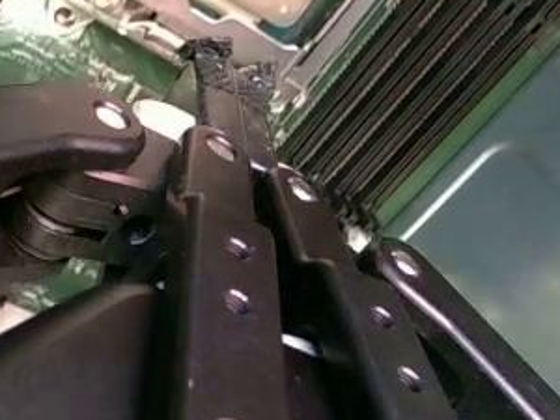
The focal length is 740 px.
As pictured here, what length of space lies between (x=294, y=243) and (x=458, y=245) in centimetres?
11.5

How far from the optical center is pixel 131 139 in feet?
0.369

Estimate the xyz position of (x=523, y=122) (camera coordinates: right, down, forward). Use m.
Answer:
(0.066, -0.025, 0.216)

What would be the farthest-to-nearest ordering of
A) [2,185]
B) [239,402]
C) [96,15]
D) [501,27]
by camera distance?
[501,27]
[96,15]
[2,185]
[239,402]

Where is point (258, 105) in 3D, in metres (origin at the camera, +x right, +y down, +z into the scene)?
(-0.005, -0.022, 0.154)

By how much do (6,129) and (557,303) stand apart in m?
0.138

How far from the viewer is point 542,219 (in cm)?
19.8

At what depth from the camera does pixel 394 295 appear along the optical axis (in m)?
0.109

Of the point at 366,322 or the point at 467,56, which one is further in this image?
the point at 467,56

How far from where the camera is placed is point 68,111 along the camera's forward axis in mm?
105

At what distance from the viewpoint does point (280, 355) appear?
8.0 centimetres

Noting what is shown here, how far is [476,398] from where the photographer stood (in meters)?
0.113

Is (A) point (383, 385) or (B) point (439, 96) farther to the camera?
(B) point (439, 96)

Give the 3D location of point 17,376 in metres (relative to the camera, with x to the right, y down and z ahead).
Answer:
(-0.024, 0.015, 0.067)

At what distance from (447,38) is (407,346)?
0.127 metres

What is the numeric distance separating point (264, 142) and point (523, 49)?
0.100 metres

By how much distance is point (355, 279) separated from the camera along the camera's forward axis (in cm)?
10.7

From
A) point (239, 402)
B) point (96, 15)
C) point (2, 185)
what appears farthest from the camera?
point (96, 15)

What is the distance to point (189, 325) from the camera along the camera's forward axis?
0.076 metres

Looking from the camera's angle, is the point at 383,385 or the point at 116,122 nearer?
the point at 383,385

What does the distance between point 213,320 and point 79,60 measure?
13.1 centimetres

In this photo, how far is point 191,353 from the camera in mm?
72

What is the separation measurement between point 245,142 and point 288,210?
23 mm
